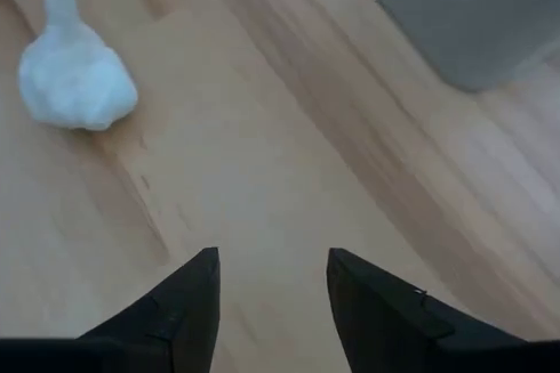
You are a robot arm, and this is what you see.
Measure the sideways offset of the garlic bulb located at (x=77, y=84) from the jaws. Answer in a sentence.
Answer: That's 0.094 metres to the left.
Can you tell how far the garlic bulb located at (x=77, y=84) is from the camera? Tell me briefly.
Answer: About 0.187 metres from the camera.
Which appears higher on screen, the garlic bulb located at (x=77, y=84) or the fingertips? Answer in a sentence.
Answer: In the picture, the garlic bulb located at (x=77, y=84) appears higher than the fingertips.
